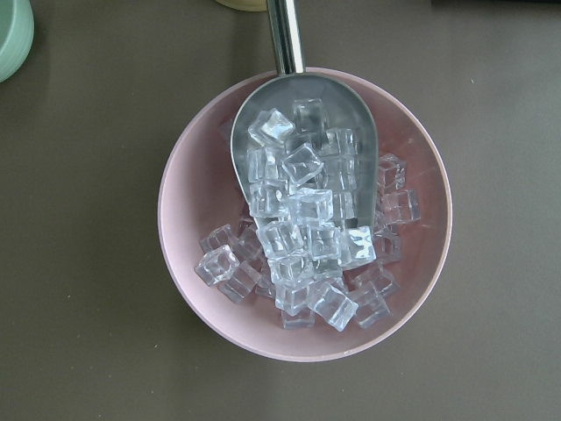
[request] I want to know how far the point at [203, 231] is from the camera.
[reply] About 33.2 centimetres.
[request] Camera-to-ice bowl at [180, 264] range?
[reply] About 29.2 centimetres.
[request] How far into the scene is the point at [142, 179], counting from the camera?
[reply] About 38.4 centimetres.
[request] What's the straight distance from the point at [162, 24] over to the ice bowl at [180, 264]?
[reply] About 23.7 centimetres.
[request] what depth is the point at [517, 81] at
[reply] About 35.4 centimetres.
[request] Calculate the distance from the point at [203, 231] to the point at [142, 179].
[reply] About 9.7 centimetres.
[request] I want to know how far the point at [520, 193] is from the camera.
[reply] About 35.3 centimetres.
[request] Give me the range from the camera to the point at [162, 24].
[reply] About 38.4 centimetres.
